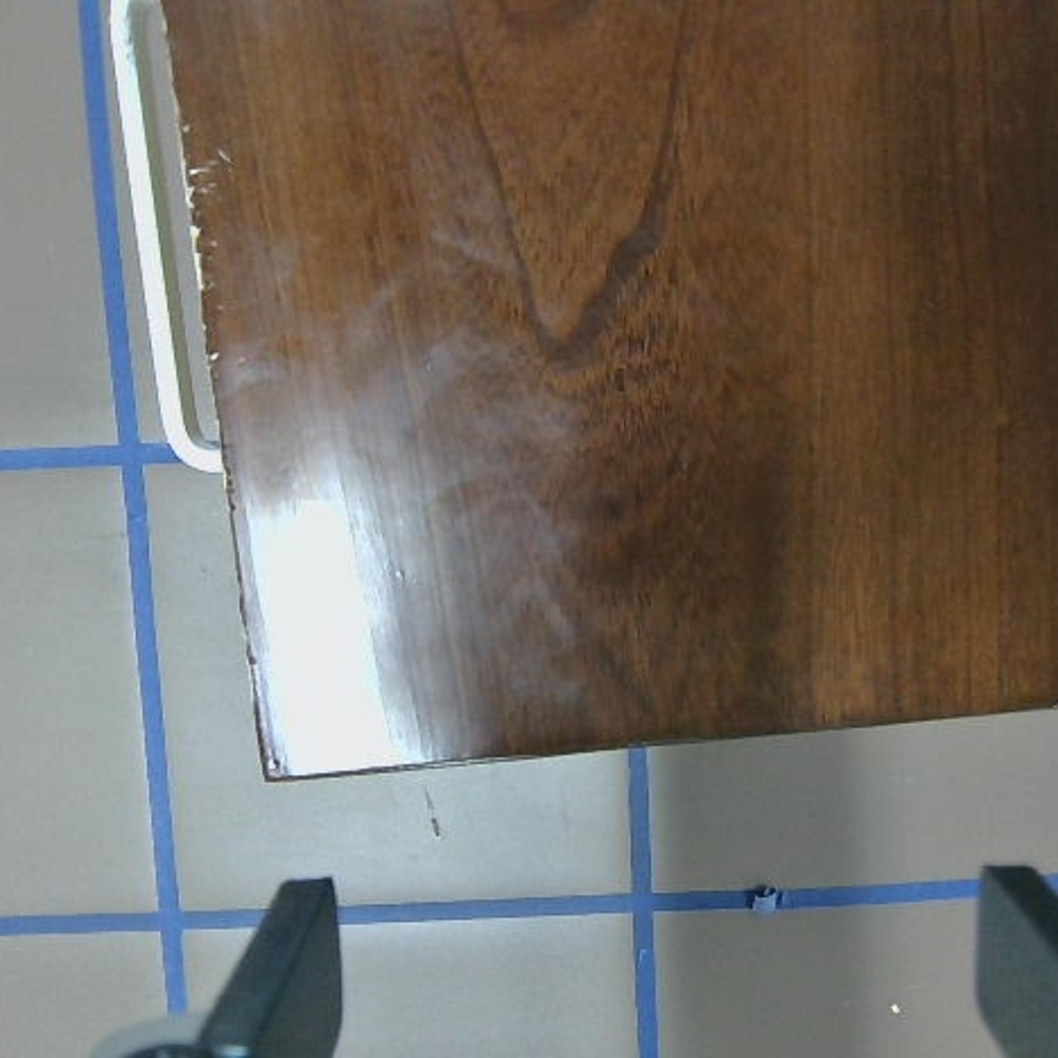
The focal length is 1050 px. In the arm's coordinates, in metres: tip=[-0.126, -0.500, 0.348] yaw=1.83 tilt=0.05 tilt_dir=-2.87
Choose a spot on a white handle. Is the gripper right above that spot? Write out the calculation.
White handle: pixel (143, 163)
Where the gripper would land: (616, 687)
Error right in the picture ~ -0.150 m
Error up in the picture ~ 0.166 m
Picture right, in the arm's axes = (cos(yaw), sin(yaw)) = (cos(1.83), sin(1.83)) = (-0.256, 0.967)
Picture up, in the arm's axes = (-sin(yaw), cos(yaw)) = (-0.967, -0.256)
Move = error right * picture right + error up * picture up = -0.150 * (-0.256, 0.967) + 0.166 * (-0.967, -0.256) = (-0.122, -0.188) m
Goal = tip + move = (-0.126, -0.500) + (-0.122, -0.188) = (-0.248, -0.688) m
Distance to move = sqrt((-0.122)**2 + (-0.188)**2) = 0.224 m
Lined up (within 0.02 m)? 0.224 >= 0.02, so no
